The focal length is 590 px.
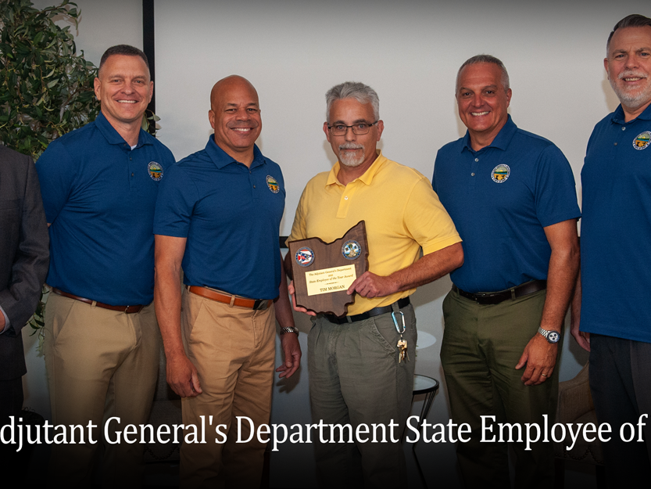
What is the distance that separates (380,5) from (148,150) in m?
1.82

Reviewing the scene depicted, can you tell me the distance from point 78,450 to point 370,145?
1.73m

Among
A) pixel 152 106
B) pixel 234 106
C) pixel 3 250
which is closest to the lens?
pixel 3 250

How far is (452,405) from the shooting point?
2634 millimetres

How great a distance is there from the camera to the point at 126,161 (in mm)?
2482

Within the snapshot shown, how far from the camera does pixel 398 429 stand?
235 centimetres

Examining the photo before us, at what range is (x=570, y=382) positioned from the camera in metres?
3.14

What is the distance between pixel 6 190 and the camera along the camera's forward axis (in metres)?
2.12

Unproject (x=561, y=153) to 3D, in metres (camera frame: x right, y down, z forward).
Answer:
(0.97, -0.38, 2.51)

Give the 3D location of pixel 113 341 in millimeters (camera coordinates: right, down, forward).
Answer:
(-878, 402, 2400)

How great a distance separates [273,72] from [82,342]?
6.65ft

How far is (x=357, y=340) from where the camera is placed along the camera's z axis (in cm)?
235

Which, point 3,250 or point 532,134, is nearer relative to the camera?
point 3,250

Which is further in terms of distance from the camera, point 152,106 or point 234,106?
point 152,106

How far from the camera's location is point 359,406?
7.70ft

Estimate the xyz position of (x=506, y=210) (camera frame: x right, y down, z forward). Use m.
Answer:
(0.73, -0.14, 2.45)

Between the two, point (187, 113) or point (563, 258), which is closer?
point (563, 258)

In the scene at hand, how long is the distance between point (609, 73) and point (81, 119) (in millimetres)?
2561

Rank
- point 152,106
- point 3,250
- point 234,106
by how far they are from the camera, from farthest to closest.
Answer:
point 152,106
point 234,106
point 3,250

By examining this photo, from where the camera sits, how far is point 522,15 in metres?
3.60

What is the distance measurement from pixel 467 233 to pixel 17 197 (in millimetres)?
1791

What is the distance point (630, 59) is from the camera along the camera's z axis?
2283 millimetres

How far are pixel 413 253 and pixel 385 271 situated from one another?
0.15 m
